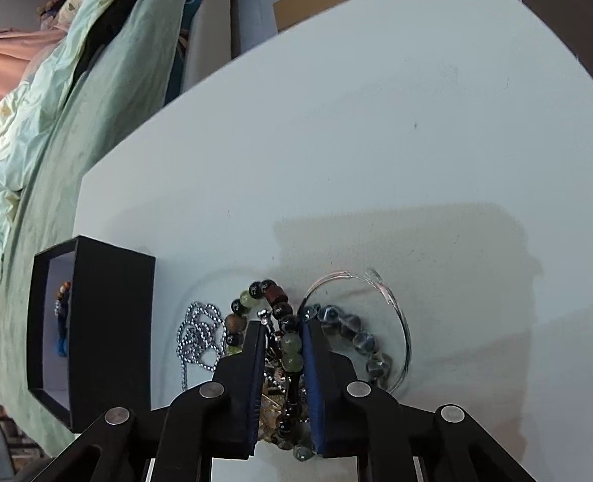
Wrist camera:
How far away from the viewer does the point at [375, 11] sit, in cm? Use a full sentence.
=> The distance between the lens and the point at [375, 11] is 15.5 centimetres.
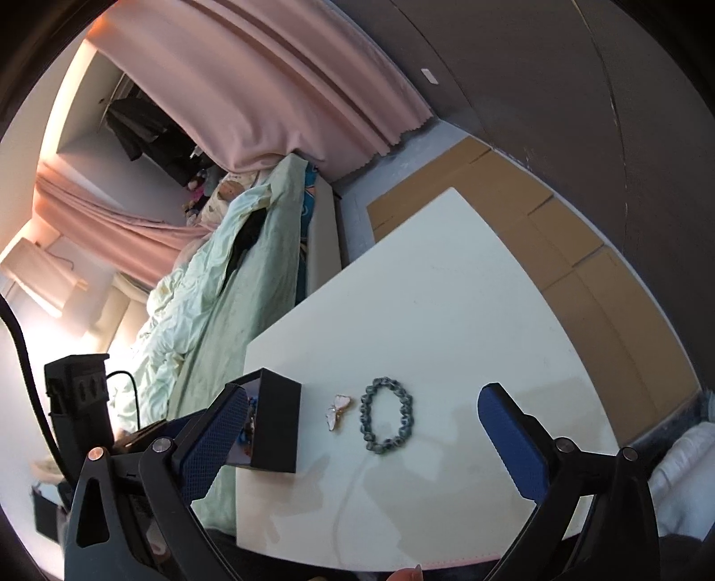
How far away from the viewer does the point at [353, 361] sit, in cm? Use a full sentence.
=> The distance between the lens and the point at [353, 361] is 29.3 centimetres.
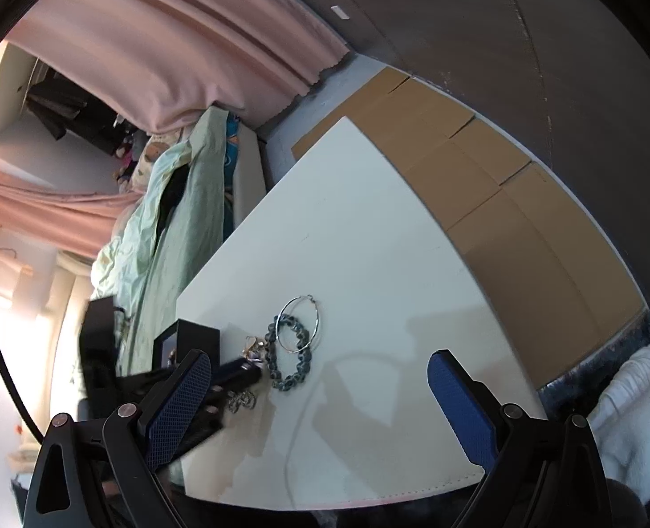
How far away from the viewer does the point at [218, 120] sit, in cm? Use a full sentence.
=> The distance between the lens and the point at [218, 120] is 122.7 centimetres.
